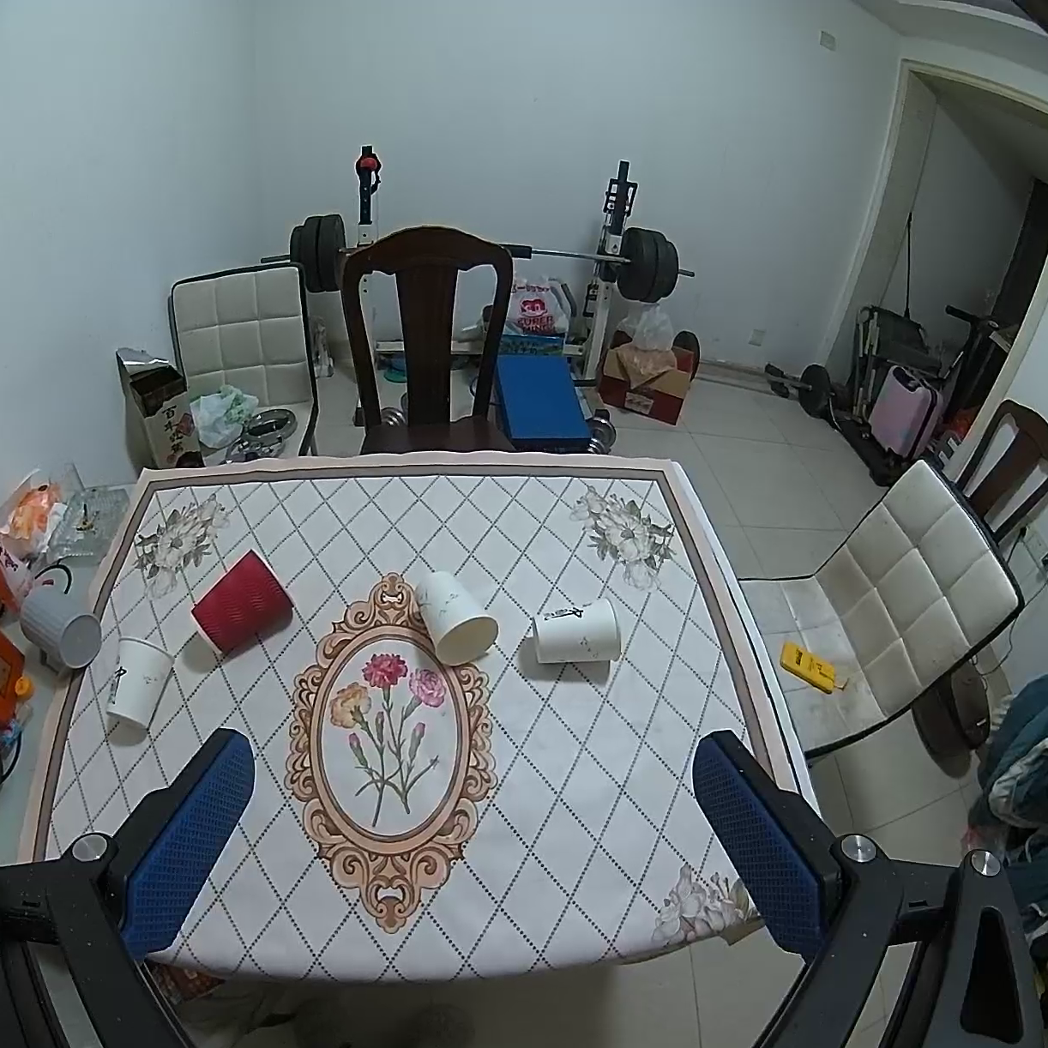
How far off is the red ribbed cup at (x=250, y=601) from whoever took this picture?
~21.8 inches
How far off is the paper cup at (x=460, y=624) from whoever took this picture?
~21.3 inches
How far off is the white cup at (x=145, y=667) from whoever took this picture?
~19.6 inches
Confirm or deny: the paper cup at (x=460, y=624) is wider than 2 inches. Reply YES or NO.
YES
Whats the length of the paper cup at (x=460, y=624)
~4.1 inches
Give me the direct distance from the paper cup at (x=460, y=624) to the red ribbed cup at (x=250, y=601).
~9.2 inches
